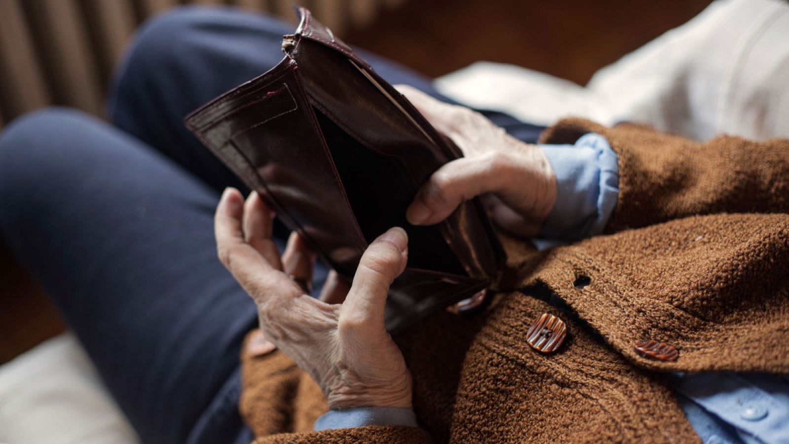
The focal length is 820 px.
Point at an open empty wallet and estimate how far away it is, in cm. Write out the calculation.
Pixel: (349, 169)
Endpoints: (254, 79), (479, 295)
Size in the image = √((479 - 254)² + (295 - 79)²) = 312 px
True size ≈ 17.8 cm
Distance = focal length × true size / size in the image = 820 × 17.8 / 312 = 46.8 cm
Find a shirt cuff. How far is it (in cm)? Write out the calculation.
Pixel: (580, 190)
Endpoints: (564, 243), (597, 134)
Size in the image = √((597 - 564)² + (243 - 134)²) = 114 px
True size ≈ 7.4 cm
Distance = focal length × true size / size in the image = 820 × 7.4 / 114 = 53.2 cm
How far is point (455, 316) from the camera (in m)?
0.525
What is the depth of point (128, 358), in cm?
59.5
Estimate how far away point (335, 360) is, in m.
0.491
